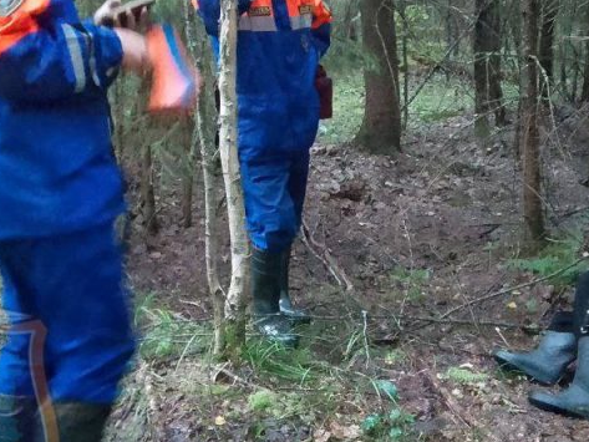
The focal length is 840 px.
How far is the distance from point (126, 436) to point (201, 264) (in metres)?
2.63

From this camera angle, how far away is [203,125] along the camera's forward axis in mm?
4320

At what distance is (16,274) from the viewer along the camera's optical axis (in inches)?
109

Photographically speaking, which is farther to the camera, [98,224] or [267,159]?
[267,159]

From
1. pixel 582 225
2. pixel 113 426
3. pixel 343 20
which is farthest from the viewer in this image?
pixel 343 20

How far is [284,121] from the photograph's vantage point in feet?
15.1

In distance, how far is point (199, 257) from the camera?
6527 millimetres

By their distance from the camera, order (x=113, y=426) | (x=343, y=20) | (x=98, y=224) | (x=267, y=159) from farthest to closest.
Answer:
(x=343, y=20)
(x=267, y=159)
(x=113, y=426)
(x=98, y=224)

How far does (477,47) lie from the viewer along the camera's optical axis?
1122cm

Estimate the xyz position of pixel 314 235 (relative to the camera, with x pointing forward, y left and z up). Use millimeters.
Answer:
(6697, -163, -114)

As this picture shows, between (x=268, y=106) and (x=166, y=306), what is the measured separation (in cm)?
157

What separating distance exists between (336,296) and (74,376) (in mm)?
2911

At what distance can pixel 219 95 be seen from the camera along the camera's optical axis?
3817mm

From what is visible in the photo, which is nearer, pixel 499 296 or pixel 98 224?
pixel 98 224

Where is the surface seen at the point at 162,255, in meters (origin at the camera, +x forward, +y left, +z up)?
(6.67, 1.03, -0.27)

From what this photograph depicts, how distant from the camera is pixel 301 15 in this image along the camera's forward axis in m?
4.60

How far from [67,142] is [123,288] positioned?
54 cm

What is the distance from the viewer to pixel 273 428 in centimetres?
375

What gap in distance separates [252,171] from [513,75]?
3367 millimetres

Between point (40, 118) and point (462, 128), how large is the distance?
813cm

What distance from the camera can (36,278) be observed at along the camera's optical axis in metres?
2.72

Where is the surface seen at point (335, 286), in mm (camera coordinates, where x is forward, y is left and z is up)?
(5733, -284, -444)
